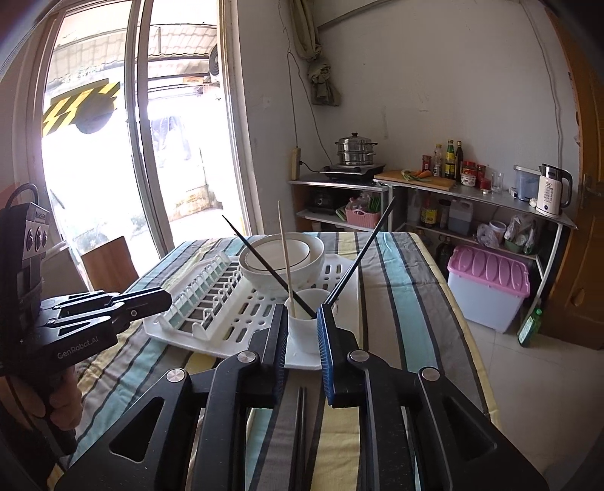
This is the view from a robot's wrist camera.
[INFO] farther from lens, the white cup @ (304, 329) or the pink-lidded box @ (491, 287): the pink-lidded box
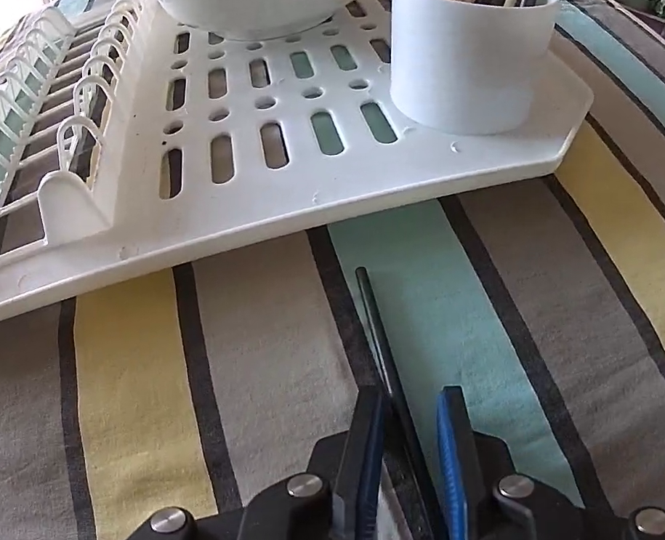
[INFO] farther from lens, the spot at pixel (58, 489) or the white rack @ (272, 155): the white rack @ (272, 155)
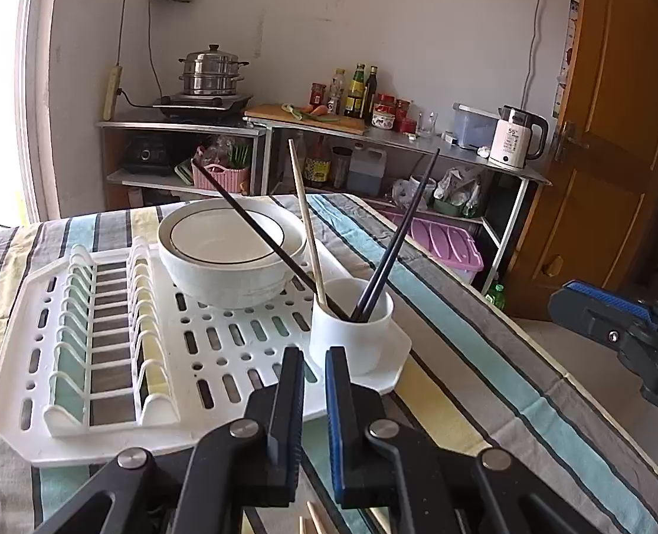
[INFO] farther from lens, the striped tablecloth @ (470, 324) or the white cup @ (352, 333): the striped tablecloth
